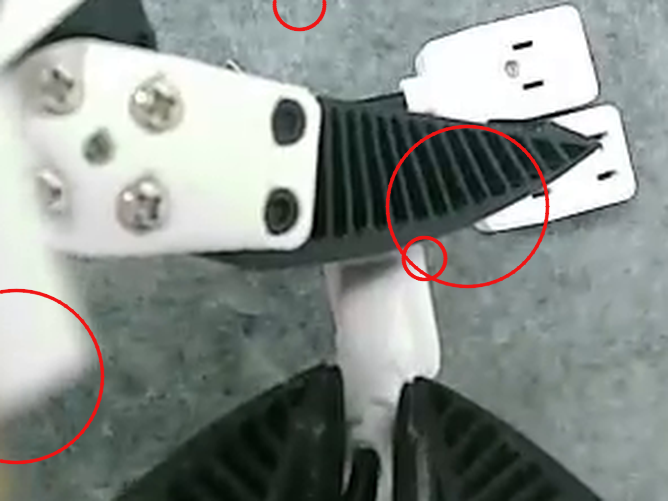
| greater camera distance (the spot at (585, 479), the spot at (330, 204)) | spot at (585, 479) |
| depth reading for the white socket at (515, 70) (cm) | 29.2 |
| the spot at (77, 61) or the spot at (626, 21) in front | spot at (77, 61) |
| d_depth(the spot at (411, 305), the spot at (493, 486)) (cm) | 3.5 |
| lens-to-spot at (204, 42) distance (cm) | 29.6 |
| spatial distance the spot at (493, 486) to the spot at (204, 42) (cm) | 21.2 |
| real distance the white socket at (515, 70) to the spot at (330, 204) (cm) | 17.3 |
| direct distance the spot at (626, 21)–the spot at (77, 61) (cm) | 25.4 |
